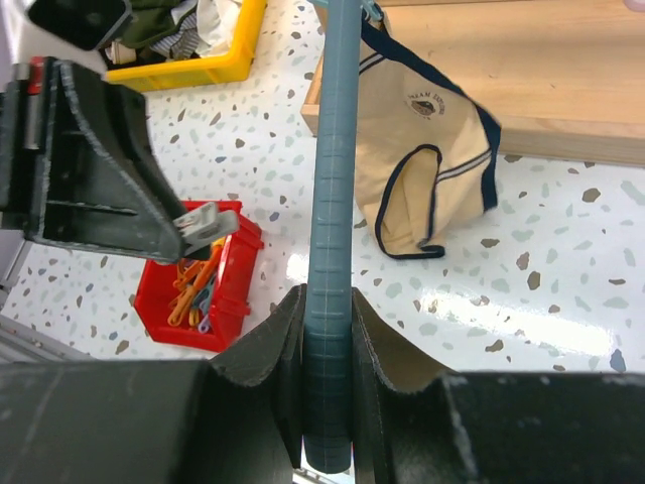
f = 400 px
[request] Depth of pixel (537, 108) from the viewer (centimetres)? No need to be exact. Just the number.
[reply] 46
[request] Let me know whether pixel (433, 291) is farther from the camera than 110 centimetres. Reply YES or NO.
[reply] NO
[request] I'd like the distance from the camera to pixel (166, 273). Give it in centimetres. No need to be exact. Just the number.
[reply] 51
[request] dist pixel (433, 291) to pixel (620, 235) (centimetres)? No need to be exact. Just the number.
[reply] 20
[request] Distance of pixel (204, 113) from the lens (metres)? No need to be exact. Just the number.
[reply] 0.65
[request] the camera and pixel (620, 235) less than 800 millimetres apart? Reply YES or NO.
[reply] YES
